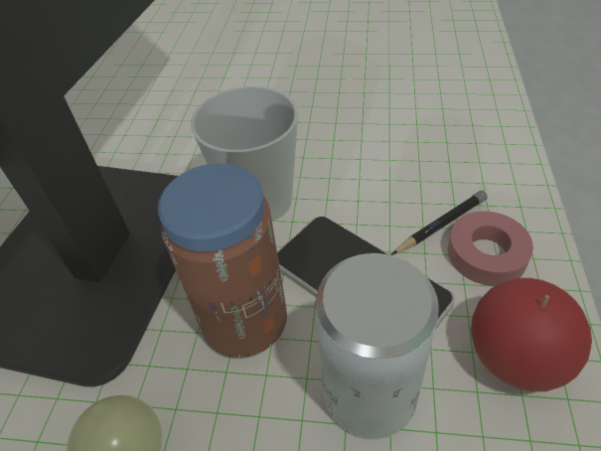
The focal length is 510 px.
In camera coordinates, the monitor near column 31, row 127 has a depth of 33.1 cm.
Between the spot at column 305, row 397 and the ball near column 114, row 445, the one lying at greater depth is the spot at column 305, row 397.
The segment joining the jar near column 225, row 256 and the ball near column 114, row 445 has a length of 12.7 cm.
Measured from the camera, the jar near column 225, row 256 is 29.7 cm away.
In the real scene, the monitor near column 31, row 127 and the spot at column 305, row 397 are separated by 26.1 cm, point to point.
